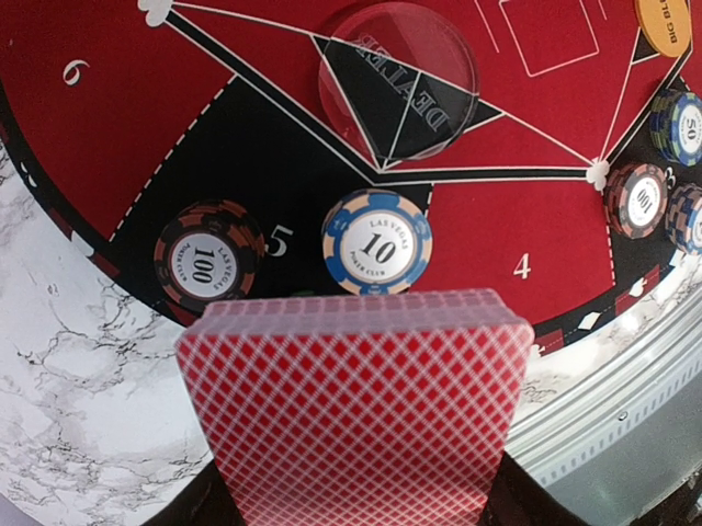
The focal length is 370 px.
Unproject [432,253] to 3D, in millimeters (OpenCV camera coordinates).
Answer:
(32, -7, 159)

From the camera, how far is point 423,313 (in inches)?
2.49

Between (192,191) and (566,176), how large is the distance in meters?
0.17

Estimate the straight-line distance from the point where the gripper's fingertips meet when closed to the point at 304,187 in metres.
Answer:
0.10

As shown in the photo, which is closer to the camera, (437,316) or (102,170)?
(437,316)

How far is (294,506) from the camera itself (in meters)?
0.07

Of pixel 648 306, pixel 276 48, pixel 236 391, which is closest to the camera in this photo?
pixel 236 391

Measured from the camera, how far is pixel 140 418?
18.0 centimetres

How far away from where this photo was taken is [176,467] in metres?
0.20

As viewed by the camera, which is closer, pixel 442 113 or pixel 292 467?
pixel 292 467

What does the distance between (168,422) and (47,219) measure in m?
0.13

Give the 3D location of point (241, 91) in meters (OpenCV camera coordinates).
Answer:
(-0.043, -0.066, 0.122)

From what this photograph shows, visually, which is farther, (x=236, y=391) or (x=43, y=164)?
(x=43, y=164)

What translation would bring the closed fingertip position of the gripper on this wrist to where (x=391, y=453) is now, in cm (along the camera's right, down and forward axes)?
(0.6, -1.7, -2.6)

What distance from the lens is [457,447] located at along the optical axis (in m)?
0.07

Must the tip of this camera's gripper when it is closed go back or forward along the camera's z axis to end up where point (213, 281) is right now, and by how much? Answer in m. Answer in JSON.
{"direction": "forward", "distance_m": 0.039}

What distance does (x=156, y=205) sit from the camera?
0.439ft

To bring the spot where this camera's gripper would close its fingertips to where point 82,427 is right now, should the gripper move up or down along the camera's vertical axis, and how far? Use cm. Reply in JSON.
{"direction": "down", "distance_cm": 4.9}

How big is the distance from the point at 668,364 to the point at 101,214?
0.41 m

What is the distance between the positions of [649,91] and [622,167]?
4.8cm

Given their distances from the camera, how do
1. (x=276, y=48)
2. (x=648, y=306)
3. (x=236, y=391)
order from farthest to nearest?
1. (x=648, y=306)
2. (x=276, y=48)
3. (x=236, y=391)

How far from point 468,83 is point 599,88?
73 mm

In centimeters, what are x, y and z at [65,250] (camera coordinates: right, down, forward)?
(-13.7, -0.9, 13.6)

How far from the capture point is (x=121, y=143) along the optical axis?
0.12 metres

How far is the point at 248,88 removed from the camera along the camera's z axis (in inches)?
4.79

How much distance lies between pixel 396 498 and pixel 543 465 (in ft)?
0.85

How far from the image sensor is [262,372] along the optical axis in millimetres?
60
